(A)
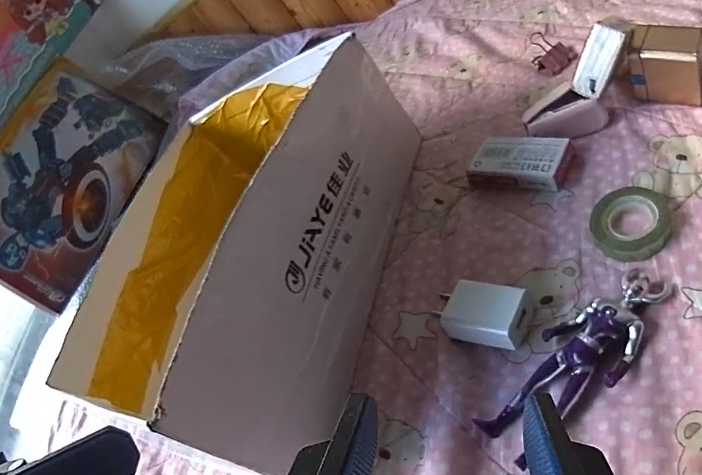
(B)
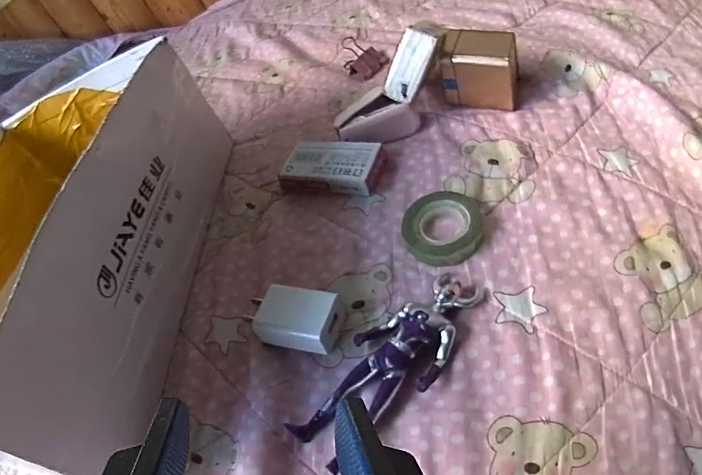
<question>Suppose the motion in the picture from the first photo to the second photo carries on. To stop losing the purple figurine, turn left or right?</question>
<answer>left</answer>
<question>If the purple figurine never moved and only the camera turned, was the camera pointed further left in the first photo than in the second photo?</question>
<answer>yes</answer>
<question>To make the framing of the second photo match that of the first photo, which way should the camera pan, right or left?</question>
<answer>left</answer>
